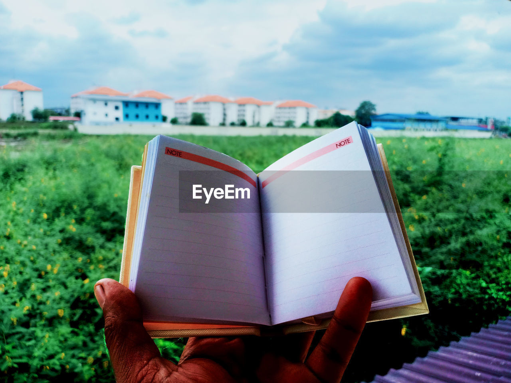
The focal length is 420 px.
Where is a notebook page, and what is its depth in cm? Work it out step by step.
Position in the image: (326, 229)
Edge pixels: (319, 138), (332, 309)
Size in pixels = √((332 - 319)² + (309 - 138)²) = 171 px
True size ≈ 9.1 cm
Depth = focal length · true size / size in pixels = 420 · 9.1 / 171 = 22.4 cm
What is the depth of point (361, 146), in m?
0.224
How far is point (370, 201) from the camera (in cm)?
21.6
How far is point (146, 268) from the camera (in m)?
0.204
